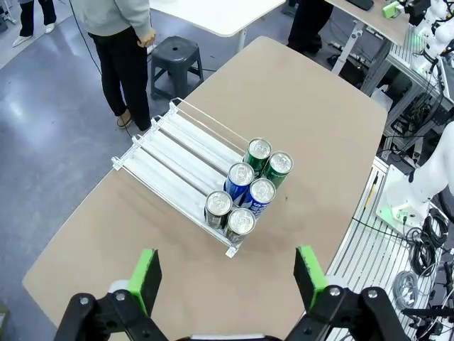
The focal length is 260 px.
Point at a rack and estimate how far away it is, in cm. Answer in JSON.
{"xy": [179, 159], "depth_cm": 65.4}
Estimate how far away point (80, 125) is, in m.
1.694
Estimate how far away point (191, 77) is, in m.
1.965
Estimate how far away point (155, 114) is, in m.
1.817
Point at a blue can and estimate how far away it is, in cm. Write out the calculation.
Pixel: (240, 177)
Edges: (228, 176), (248, 187)
Size in pixels = sqrt((248 - 228)^2 + (187 - 176)^2) = 23 px
True size ≈ 4.4 cm
Depth = focal length * true size / size in pixels = 260 * 4.4 / 23 = 49.7 cm
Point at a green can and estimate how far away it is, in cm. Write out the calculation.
Pixel: (279, 165)
Edges: (268, 160), (287, 174)
Size in pixels = sqrt((287 - 268)^2 + (174 - 160)^2) = 24 px
True size ≈ 4.8 cm
Depth = focal length * true size / size in pixels = 260 * 4.8 / 24 = 52.0 cm
